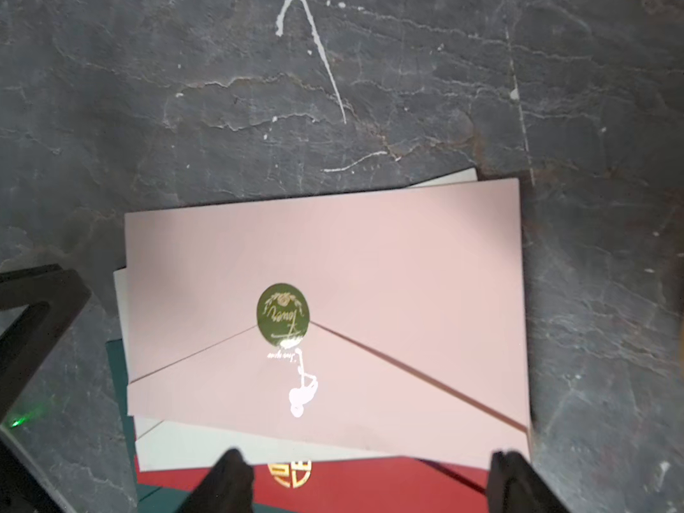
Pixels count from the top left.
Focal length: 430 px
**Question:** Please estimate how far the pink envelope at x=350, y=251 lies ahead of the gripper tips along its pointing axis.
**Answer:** 0.111 metres

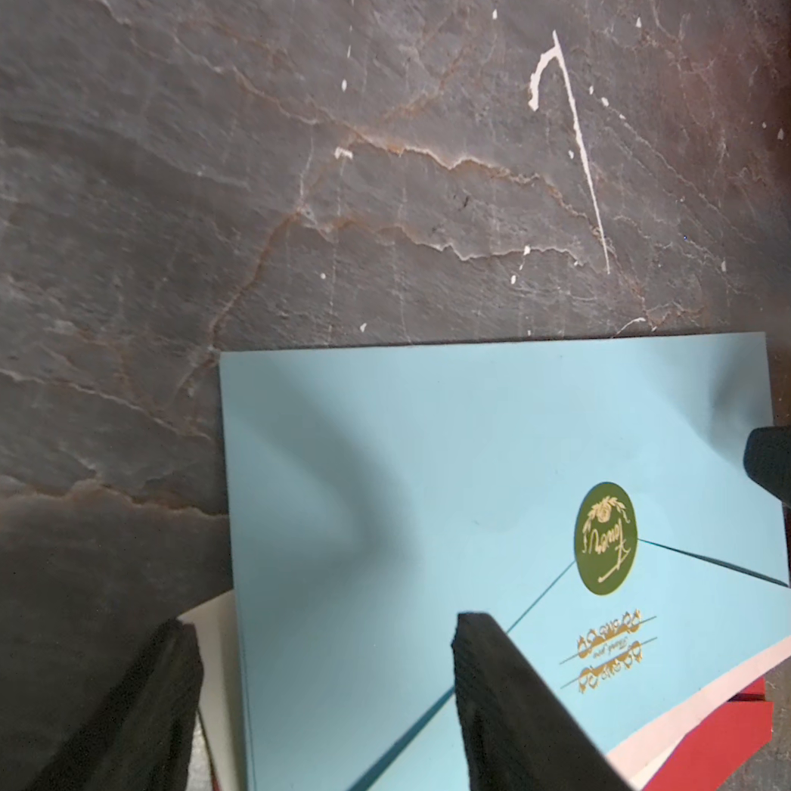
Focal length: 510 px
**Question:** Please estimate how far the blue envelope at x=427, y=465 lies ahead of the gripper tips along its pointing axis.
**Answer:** 0.038 metres

